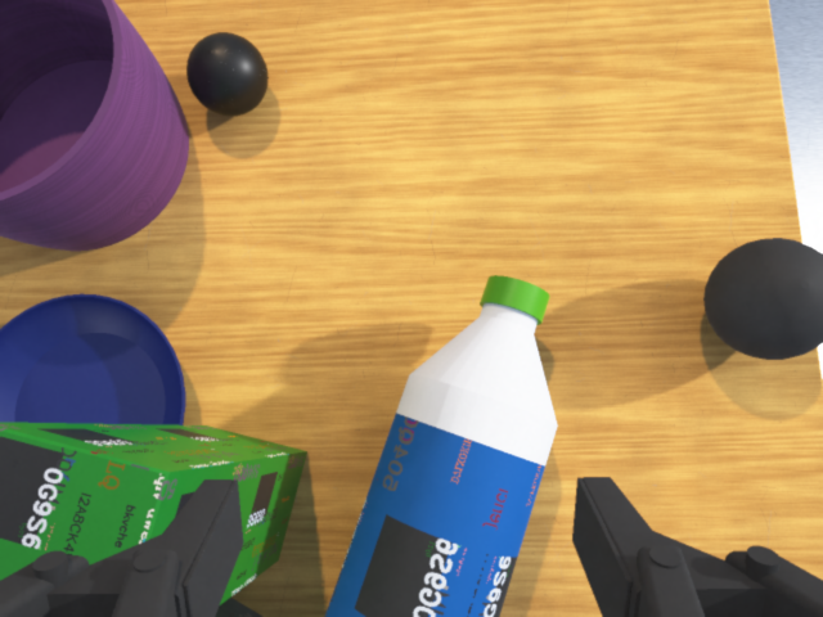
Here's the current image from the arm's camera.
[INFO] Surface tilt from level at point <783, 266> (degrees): 23°
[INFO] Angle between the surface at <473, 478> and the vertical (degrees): 81°
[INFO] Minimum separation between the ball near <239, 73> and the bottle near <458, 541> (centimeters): 16.1 centimeters
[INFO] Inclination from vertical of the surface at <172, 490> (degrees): 0°
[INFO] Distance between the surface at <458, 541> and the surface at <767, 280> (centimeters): 17.1 centimeters
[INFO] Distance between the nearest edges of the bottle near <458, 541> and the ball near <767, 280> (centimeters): 7.5 centimeters
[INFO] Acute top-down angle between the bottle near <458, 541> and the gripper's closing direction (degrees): 70°
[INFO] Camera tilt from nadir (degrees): 12°
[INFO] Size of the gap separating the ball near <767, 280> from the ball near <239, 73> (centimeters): 24.9 centimeters
